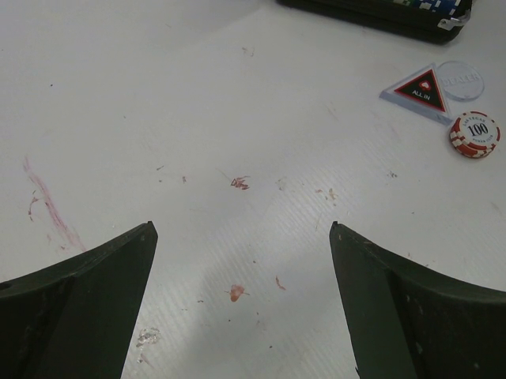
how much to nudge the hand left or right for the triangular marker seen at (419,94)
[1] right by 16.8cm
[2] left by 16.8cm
1

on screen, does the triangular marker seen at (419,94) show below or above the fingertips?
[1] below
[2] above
2

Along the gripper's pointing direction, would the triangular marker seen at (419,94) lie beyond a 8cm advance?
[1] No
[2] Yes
2

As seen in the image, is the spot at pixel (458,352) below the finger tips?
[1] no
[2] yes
2

